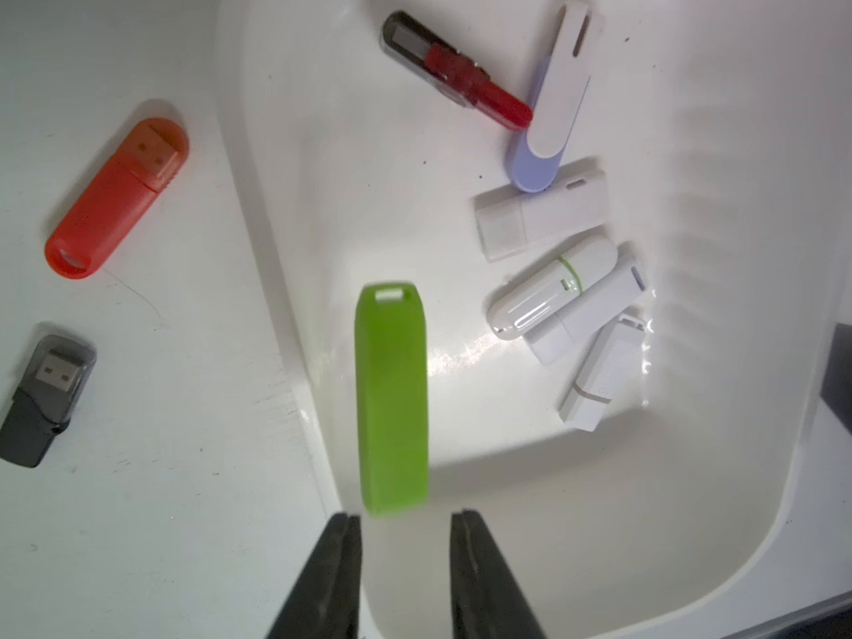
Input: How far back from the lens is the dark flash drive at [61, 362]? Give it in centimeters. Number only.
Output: 16.8
